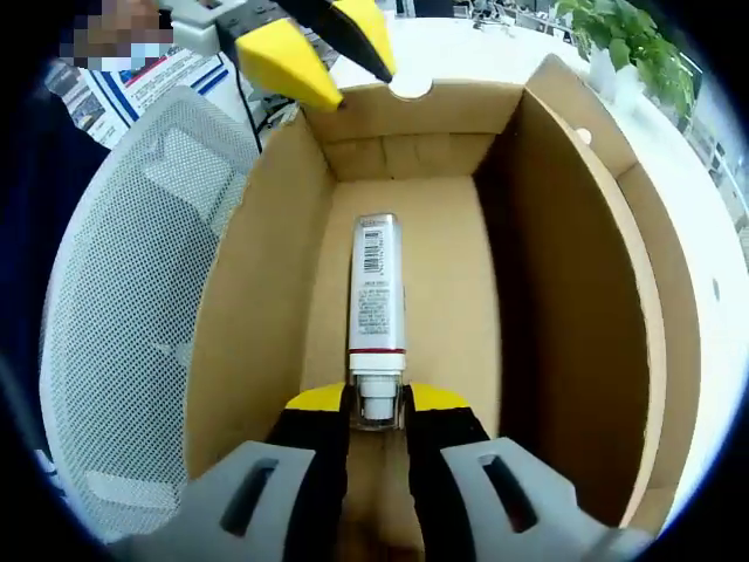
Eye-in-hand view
Let me check the distance from the white tube at (x=376, y=307) to the open shoe box at (x=263, y=269).
a: 2.8 centimetres b: 1.3 centimetres c: 6.1 centimetres
=> c
will need to grip the white tube at (x=376, y=307), how wide is it
a: 2.9 centimetres b: 4.1 centimetres
=> a
What's the distance to the open shoe box at (x=263, y=269) from the camera position?
a: 22.9 centimetres b: 11.7 centimetres
=> b
Find the depth of the white tube at (x=376, y=307).
a: 5.8 centimetres b: 12.7 centimetres
=> b
